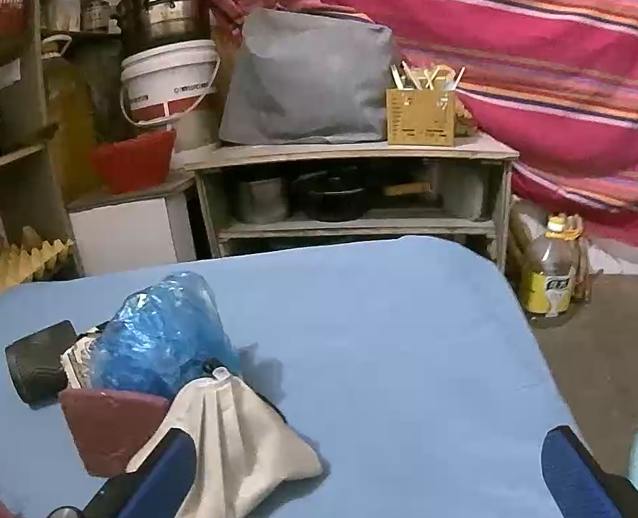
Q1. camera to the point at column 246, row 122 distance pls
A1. 44.3 inches

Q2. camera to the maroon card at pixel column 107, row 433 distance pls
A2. 8.8 inches

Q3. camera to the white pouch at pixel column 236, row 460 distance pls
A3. 7.9 inches

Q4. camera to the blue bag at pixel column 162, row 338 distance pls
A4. 9.3 inches

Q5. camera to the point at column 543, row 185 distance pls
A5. 48.1 inches

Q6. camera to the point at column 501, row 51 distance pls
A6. 42.9 inches

